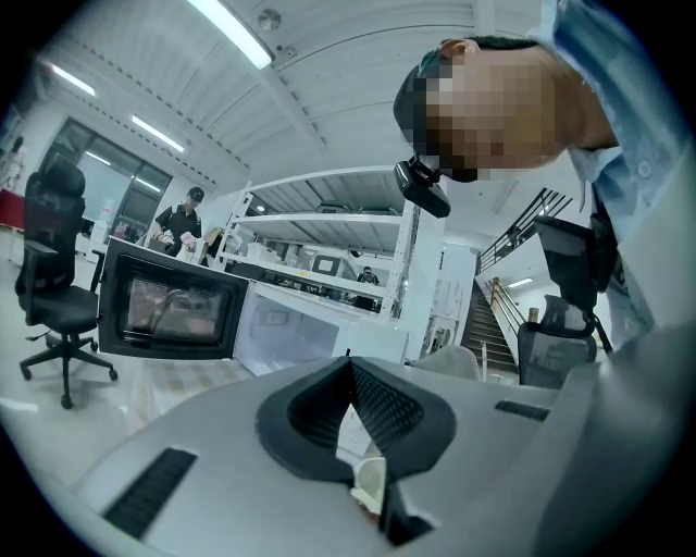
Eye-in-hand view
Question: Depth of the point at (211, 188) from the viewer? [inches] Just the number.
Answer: 131

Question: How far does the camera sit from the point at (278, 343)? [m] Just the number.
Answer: 0.53

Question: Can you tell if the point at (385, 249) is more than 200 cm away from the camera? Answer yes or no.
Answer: No.

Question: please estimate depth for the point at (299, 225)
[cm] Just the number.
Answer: 138

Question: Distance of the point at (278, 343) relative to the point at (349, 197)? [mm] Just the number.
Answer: 1409

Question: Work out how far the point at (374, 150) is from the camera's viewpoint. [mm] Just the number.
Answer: 1825

